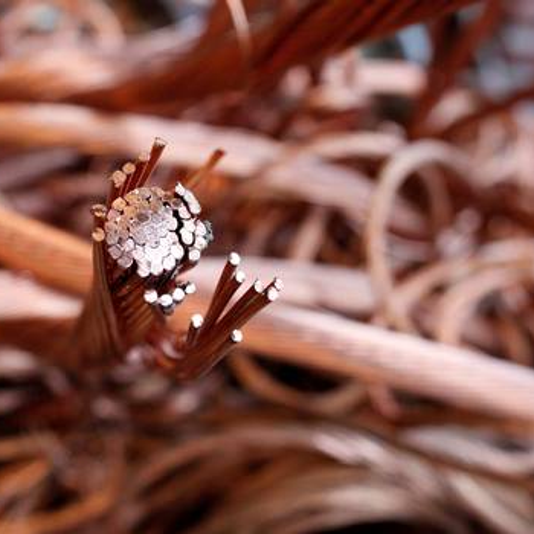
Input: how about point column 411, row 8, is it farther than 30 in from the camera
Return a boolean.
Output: False
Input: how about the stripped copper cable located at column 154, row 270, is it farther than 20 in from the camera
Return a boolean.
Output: False
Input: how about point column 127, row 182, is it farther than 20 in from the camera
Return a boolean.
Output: False
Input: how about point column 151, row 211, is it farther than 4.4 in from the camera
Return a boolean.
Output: True
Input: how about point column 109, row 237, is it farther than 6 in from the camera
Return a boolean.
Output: True
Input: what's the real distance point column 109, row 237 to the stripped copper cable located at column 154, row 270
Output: 1.0 cm
